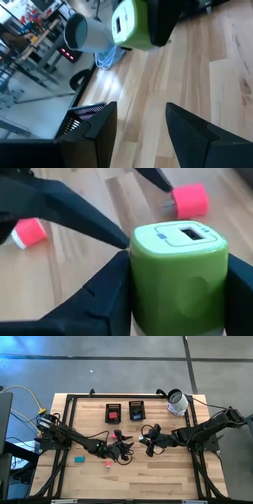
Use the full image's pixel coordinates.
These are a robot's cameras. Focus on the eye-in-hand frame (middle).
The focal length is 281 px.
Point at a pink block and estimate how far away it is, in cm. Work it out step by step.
Pixel: (190, 201)
Edge pixels: (174, 203), (208, 198)
Apparent size = √((208 − 174)² + (203 − 198)²) = 34 px
Real size ≈ 4.2 cm
Depth = focal length × real size / apparent size = 281 × 4.2 / 34 = 34.7 cm
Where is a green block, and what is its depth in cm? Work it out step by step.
Pixel: (179, 277)
Edge pixels: (134, 287), (225, 287)
Apparent size = 225 − 134 = 91 px
Real size ≈ 2.8 cm
Depth = focal length × real size / apparent size = 281 × 2.8 / 91 = 8.6 cm
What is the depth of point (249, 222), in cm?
35.1
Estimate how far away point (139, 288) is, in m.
0.085
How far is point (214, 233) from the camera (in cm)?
9.3
